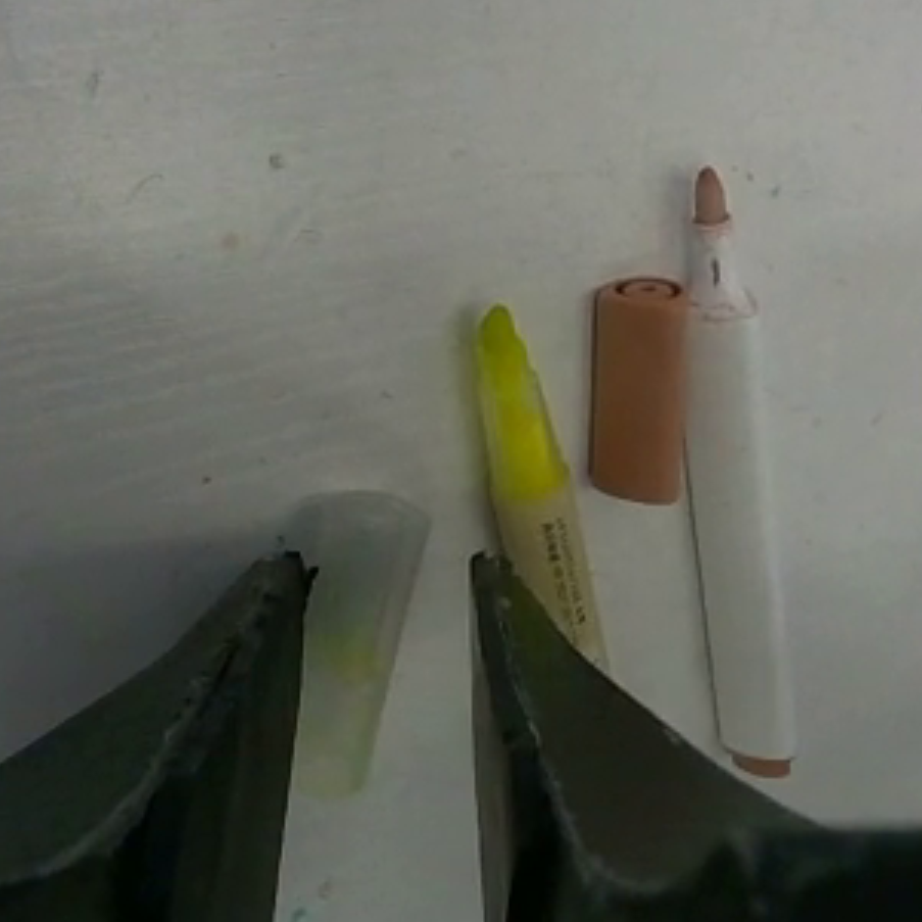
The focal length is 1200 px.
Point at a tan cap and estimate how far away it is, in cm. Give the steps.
Pixel: (638, 387)
Opposite edges: (635, 500), (642, 277)
Apparent size = √((642 − 635)² + (500 − 277)²) = 223 px
True size ≈ 3.2 cm
Distance = focal length × true size ÷ apparent size = 1200 × 3.2 ÷ 223 = 17.2 cm
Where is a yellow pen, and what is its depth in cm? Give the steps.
Pixel: (531, 488)
Opposite edges: (487, 496), (571, 479)
Apparent size = √((571 − 487)² + (496 − 479)²) = 86 px
True size ≈ 1.2 cm
Distance = focal length × true size ÷ apparent size = 1200 × 1.2 ÷ 86 = 16.7 cm
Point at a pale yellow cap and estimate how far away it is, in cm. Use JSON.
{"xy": [359, 641], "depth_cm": 16.0}
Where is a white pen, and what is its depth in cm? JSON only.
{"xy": [733, 549], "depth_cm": 18.7}
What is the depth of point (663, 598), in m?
0.192
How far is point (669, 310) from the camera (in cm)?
15.9
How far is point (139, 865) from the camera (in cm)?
6.5
